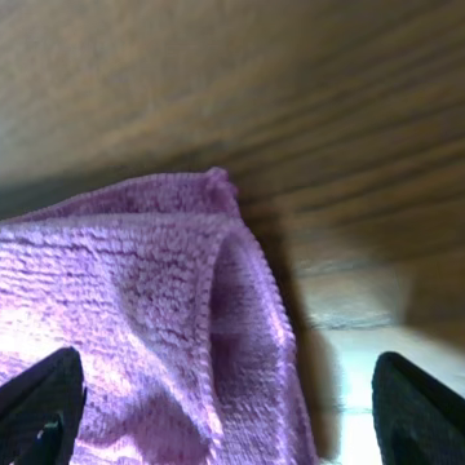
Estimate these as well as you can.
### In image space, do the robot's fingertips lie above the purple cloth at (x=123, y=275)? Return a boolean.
False.

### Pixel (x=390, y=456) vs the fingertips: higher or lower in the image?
Pixel (x=390, y=456) is lower in the image.

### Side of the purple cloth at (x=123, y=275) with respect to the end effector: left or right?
I'm going with left.

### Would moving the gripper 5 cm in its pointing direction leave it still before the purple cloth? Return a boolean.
false

